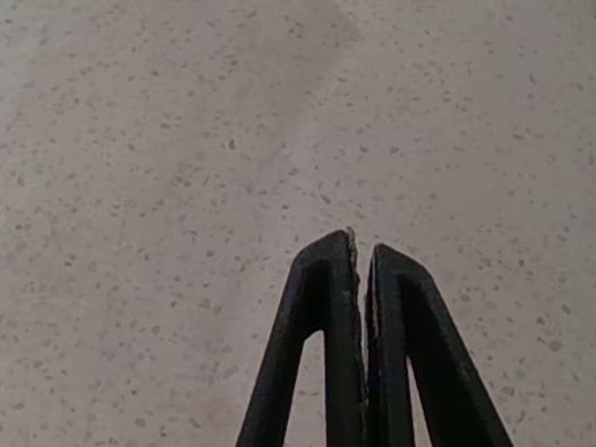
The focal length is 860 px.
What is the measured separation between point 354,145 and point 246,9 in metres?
0.09

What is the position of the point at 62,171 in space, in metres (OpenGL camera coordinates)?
(-0.094, 0.020, -0.341)

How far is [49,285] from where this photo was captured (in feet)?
1.04

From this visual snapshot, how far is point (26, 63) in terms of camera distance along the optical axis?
370 mm

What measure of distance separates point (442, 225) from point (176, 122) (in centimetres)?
11.5

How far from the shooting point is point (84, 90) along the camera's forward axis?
1.187 ft

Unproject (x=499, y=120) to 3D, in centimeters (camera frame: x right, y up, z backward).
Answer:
(7.9, 4.0, -34.6)

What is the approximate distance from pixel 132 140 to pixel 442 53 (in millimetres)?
133

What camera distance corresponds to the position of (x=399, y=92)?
355mm

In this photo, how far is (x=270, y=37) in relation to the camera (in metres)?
0.37

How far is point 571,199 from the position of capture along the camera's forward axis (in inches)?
12.87

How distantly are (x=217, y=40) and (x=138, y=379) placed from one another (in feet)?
0.50

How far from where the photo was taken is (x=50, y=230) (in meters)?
0.33

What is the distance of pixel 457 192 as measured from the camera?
33.0cm

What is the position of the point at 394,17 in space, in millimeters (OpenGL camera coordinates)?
(40, 87, -376)

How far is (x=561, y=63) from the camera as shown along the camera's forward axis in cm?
35.9

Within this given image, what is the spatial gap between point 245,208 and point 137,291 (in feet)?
0.17

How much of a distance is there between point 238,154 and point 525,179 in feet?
0.36
